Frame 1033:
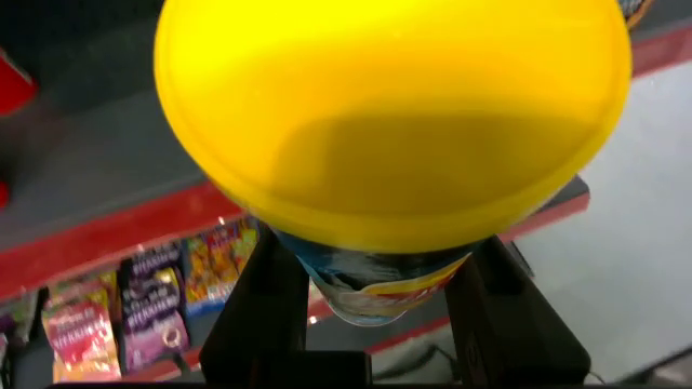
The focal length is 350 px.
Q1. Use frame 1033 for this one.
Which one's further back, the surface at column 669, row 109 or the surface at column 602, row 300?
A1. surface at column 669, row 109

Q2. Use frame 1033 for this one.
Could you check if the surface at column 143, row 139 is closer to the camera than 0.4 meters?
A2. Yes.

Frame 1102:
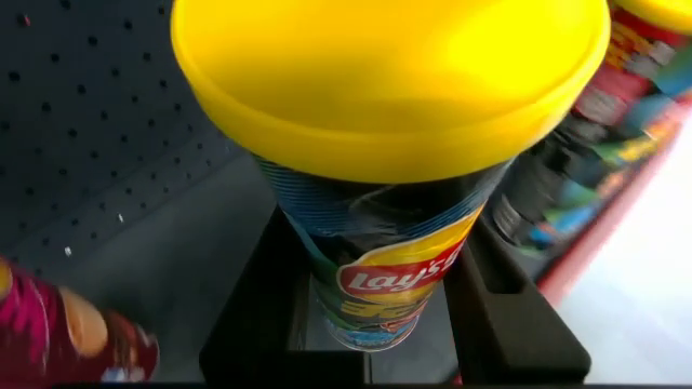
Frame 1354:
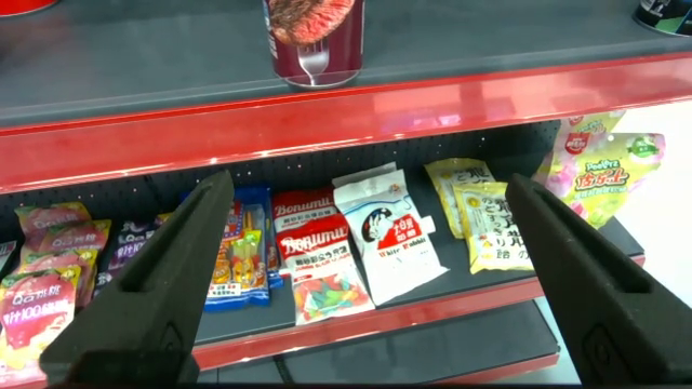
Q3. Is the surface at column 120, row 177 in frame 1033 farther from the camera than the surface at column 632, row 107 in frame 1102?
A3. Yes.

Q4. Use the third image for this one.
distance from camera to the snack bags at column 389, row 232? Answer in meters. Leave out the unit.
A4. 0.613

